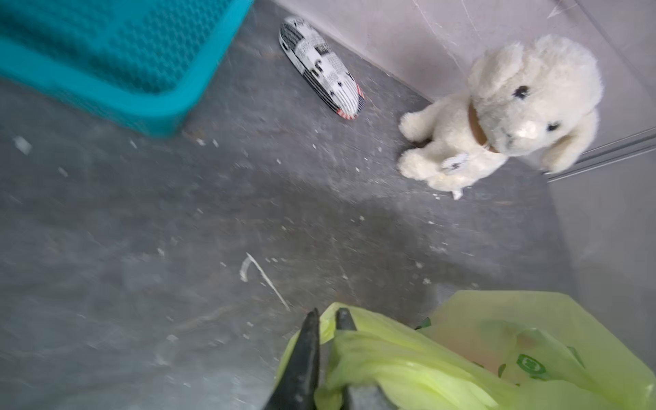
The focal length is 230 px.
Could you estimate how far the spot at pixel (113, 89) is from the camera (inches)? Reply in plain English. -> The camera sees the spot at pixel (113, 89) at a depth of 5.3 in.
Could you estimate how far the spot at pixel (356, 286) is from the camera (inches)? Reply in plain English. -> The camera sees the spot at pixel (356, 286) at a depth of 11.2 in.
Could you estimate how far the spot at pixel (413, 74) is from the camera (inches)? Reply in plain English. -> The camera sees the spot at pixel (413, 74) at a depth of 18.9 in.
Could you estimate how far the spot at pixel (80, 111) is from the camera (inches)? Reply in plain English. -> The camera sees the spot at pixel (80, 111) at a depth of 8.4 in.
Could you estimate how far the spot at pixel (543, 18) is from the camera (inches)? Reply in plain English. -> The camera sees the spot at pixel (543, 18) at a depth of 14.6 in.
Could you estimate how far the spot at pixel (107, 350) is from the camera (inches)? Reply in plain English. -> The camera sees the spot at pixel (107, 350) at a depth of 6.9 in.
